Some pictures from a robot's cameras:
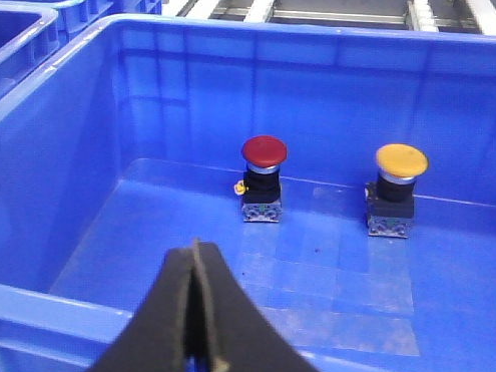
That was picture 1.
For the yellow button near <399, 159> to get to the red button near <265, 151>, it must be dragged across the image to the left.
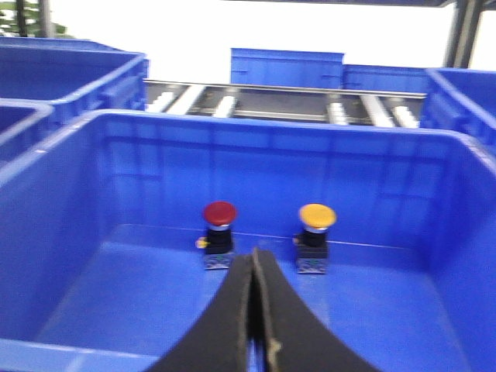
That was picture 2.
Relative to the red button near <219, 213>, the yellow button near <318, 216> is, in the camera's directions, 10.5 cm to the right, 0.3 cm down and 0.3 cm back.
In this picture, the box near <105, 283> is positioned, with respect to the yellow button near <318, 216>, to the left.
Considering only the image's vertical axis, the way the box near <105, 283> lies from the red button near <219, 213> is down.
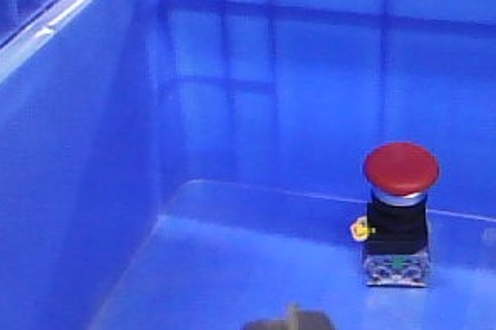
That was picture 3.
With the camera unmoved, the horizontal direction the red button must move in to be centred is left.
